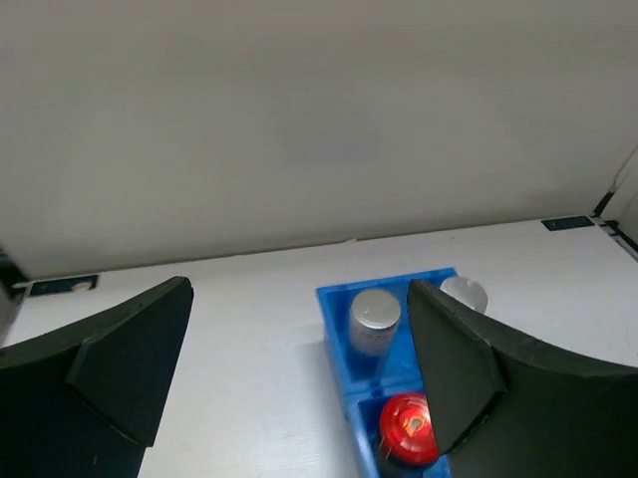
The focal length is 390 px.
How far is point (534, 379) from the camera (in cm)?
6.3
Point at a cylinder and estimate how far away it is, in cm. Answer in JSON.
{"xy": [376, 314], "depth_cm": 44.7}
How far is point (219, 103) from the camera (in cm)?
53.1
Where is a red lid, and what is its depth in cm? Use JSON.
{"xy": [409, 427], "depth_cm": 37.0}
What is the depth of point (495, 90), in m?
0.595
